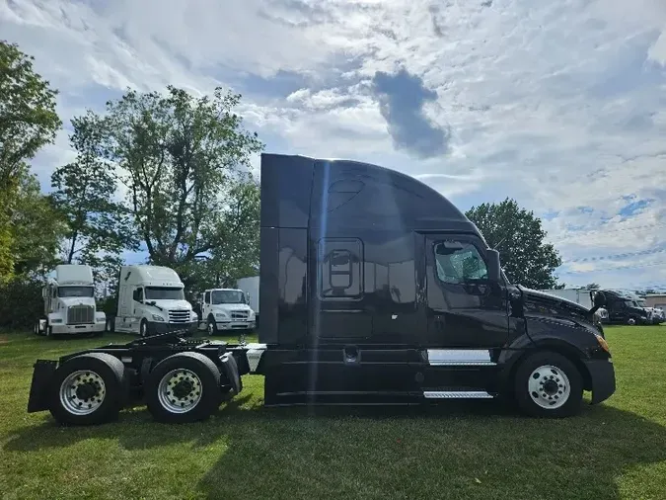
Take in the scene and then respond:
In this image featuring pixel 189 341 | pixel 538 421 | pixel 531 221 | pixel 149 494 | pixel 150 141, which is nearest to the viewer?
pixel 149 494

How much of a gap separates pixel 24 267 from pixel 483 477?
37912 mm

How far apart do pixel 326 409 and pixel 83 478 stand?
141 inches

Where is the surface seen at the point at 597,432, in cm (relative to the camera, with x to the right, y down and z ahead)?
(333, 229, 617)

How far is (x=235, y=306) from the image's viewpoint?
2434cm

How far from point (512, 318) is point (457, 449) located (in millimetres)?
2270

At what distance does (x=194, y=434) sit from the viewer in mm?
6184

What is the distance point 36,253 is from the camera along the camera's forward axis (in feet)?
113

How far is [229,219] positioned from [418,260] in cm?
2834

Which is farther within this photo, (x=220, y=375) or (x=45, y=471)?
(x=220, y=375)

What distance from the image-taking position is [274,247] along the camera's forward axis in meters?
6.93

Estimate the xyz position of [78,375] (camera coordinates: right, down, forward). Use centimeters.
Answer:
(-354, 174, 681)

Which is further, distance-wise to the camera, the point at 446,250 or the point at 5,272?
the point at 5,272

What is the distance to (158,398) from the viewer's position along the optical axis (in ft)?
22.1

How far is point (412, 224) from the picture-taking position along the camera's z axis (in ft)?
23.3

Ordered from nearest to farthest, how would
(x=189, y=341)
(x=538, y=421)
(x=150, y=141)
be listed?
1. (x=538, y=421)
2. (x=189, y=341)
3. (x=150, y=141)

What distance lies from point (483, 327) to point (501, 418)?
4.19 feet

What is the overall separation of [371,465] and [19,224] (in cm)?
3591

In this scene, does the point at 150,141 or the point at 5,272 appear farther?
the point at 150,141

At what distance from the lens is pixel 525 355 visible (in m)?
6.97

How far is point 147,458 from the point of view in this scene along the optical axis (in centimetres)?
528

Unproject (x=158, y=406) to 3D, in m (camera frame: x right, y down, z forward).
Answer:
(-2.40, 2.15, 6.73)

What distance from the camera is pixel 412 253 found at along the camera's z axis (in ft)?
23.0
